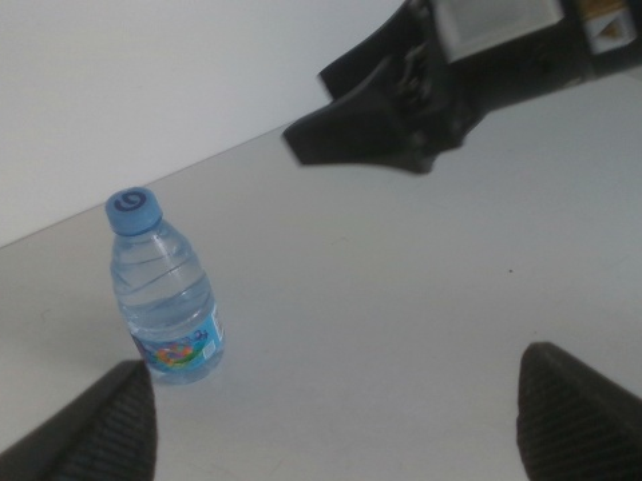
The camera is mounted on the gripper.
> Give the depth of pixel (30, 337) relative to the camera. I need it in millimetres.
520 mm.
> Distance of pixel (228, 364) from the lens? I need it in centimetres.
48.0 cm.
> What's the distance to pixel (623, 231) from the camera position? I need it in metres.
0.550 m.
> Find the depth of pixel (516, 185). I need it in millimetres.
618 mm.
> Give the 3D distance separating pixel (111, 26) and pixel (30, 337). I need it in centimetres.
28.9 cm.
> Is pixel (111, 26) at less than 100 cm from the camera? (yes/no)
Yes.
